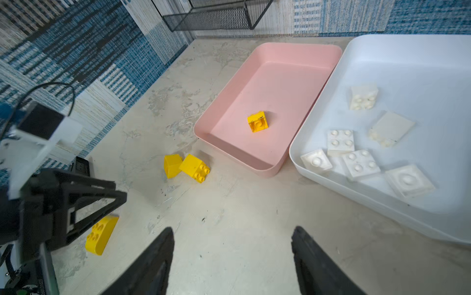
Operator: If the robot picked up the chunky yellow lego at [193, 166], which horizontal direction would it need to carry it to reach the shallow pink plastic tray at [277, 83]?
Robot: Right
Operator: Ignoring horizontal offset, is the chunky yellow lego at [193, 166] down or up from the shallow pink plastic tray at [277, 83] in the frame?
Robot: Down
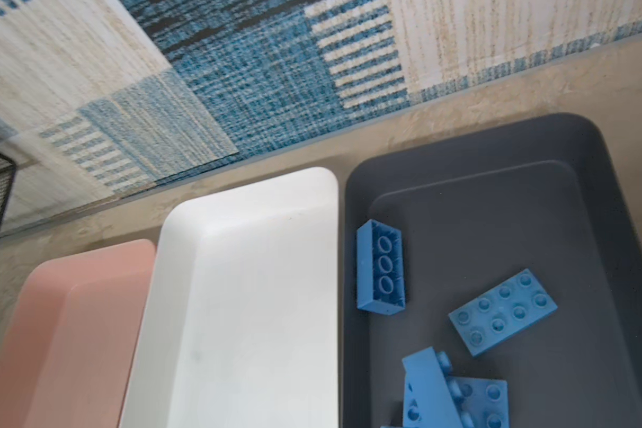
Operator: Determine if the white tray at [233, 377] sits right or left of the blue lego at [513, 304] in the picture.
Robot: Left
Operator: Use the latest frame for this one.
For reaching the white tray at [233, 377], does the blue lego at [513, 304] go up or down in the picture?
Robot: Down
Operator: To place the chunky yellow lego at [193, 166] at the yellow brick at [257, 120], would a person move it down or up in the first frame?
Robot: Up
